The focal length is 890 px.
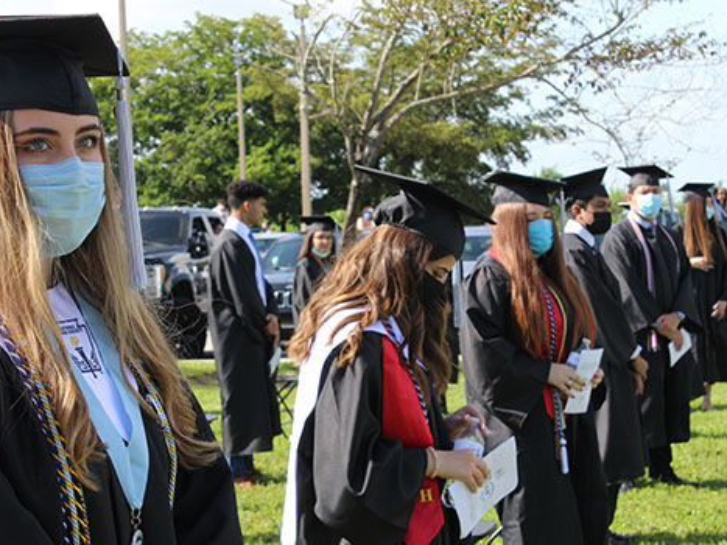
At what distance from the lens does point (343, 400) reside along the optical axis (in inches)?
106

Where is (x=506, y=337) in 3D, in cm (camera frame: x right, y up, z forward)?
(67, -30, 422)

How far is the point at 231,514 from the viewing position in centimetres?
176

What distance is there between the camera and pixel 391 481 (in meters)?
2.62

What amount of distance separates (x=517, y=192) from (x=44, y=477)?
11.5 feet

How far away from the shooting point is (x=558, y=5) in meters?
12.8

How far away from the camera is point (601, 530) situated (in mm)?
4106

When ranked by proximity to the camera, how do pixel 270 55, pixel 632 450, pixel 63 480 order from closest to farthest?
pixel 63 480, pixel 632 450, pixel 270 55

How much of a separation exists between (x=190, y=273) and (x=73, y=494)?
13.0 meters

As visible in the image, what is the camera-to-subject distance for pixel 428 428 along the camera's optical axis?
2.80 meters

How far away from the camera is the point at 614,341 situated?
559 cm

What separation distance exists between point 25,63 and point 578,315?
315 cm

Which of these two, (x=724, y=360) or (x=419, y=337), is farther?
(x=724, y=360)

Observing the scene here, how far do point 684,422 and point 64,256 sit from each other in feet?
19.4

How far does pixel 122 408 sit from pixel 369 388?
3.82 ft

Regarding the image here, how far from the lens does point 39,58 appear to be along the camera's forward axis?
1.65 metres

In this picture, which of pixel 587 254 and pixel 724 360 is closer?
pixel 587 254

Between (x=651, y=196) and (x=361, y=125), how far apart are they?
407 inches

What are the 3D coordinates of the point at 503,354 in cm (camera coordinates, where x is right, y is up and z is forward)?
(64, -37, 409)

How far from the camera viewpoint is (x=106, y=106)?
30440 millimetres

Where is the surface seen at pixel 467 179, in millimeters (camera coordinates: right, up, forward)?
(4089, 3637, 35303)

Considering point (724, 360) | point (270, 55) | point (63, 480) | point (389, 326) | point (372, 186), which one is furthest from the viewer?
point (270, 55)

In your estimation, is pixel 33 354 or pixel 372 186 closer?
pixel 33 354
